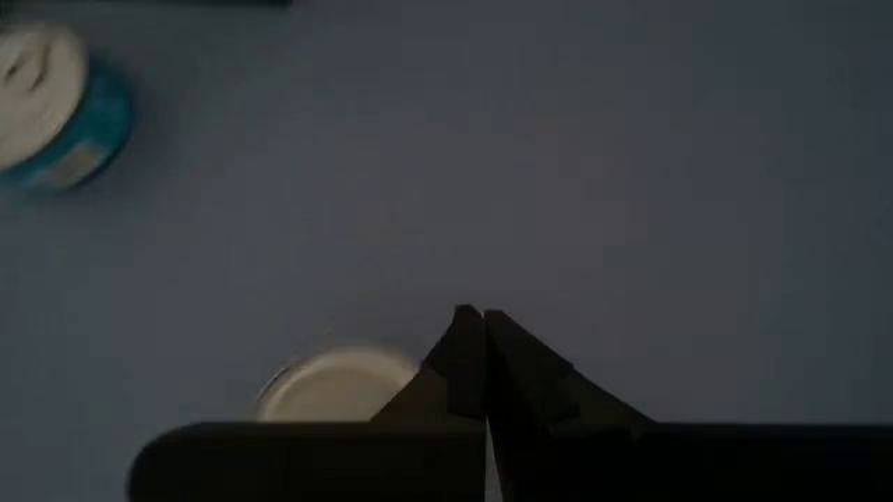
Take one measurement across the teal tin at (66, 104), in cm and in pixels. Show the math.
Actual size ~ 8.3 cm
Opposite edges: (66, 29), (66, 188)
Size in the image = 188 - 29 = 159 px
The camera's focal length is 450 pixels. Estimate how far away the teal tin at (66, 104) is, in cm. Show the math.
Distance from the camera = focal length * actual size / size in the image = 450 * 8.3 / 159 = 23.5 cm
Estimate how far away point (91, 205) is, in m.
0.25
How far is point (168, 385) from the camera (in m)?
0.22
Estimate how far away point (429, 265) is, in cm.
21.9
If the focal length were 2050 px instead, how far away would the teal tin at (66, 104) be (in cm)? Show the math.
Distance from the camera = focal length * actual size / size in the image = 2050 * 8.3 / 159 = 107.0 cm
